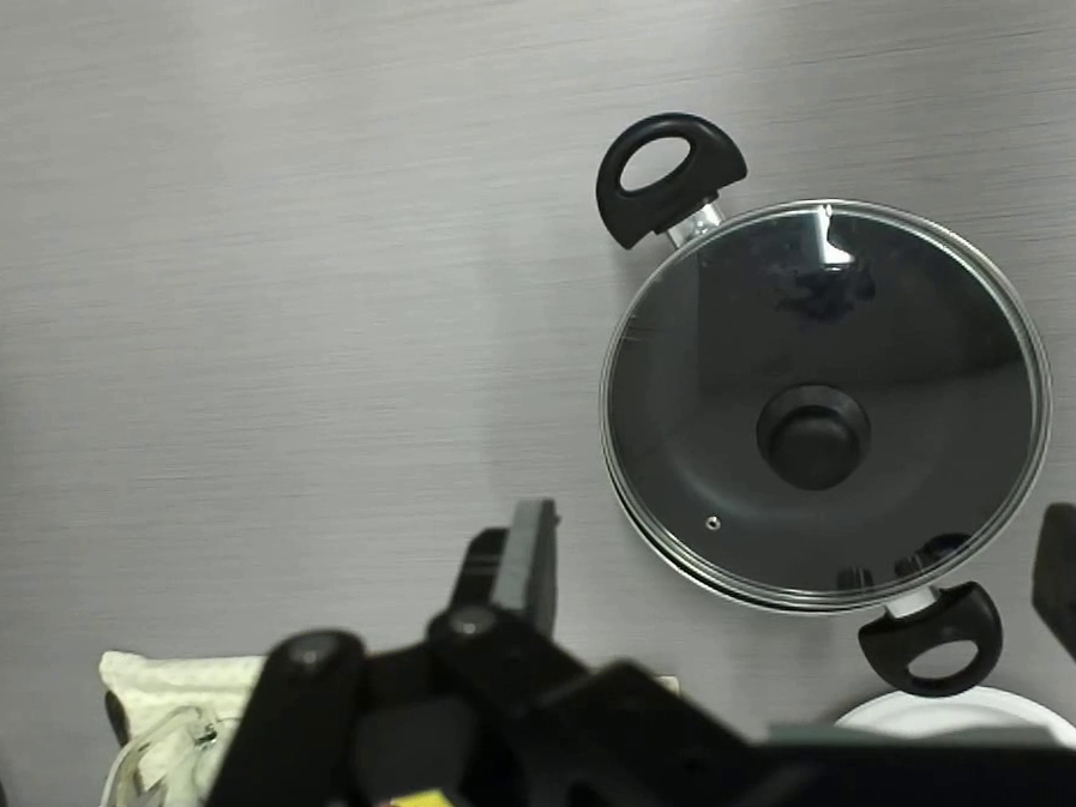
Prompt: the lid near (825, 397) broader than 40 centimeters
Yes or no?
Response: No

